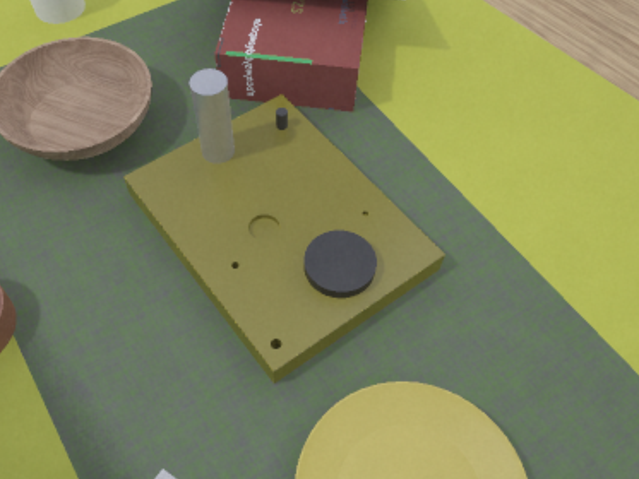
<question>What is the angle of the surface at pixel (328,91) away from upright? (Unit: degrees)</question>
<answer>0</answer>
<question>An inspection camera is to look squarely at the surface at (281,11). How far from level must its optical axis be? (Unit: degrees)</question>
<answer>90</answer>
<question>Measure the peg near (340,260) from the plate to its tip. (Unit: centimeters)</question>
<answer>1</answer>
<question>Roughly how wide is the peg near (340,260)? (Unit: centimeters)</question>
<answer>5</answer>
